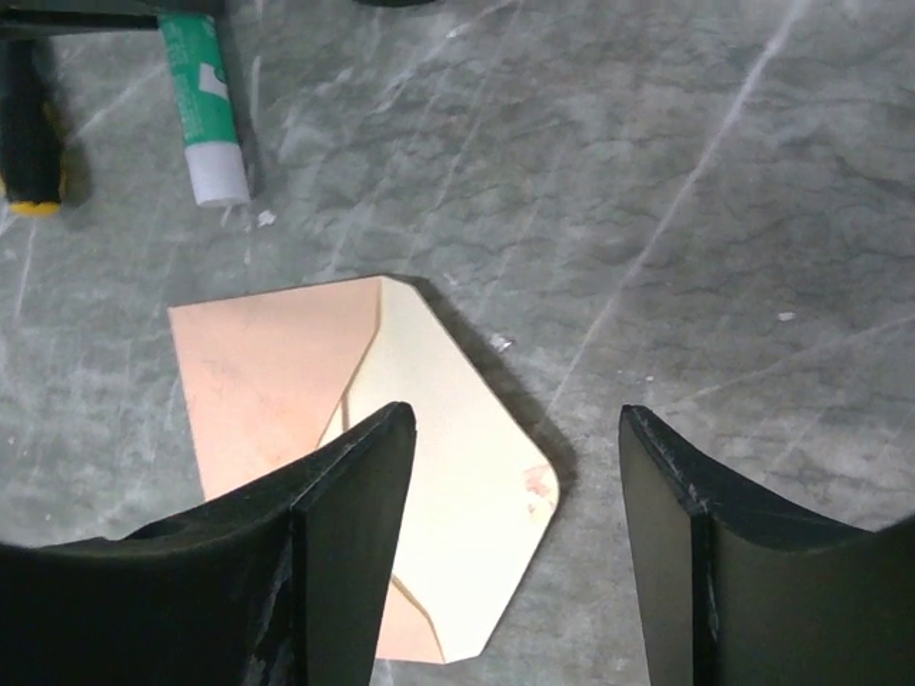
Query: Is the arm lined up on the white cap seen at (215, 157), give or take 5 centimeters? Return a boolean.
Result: False
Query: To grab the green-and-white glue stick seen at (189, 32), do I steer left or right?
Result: Left
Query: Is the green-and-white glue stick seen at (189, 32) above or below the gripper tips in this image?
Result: Above
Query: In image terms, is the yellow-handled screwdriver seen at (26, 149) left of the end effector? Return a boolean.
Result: True
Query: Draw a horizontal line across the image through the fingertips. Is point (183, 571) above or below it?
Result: Below
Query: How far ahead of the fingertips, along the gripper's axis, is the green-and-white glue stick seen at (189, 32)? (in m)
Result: 0.155 meters
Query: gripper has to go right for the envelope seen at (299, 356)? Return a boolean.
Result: False
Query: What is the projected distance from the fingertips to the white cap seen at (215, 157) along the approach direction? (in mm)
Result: 123 millimeters
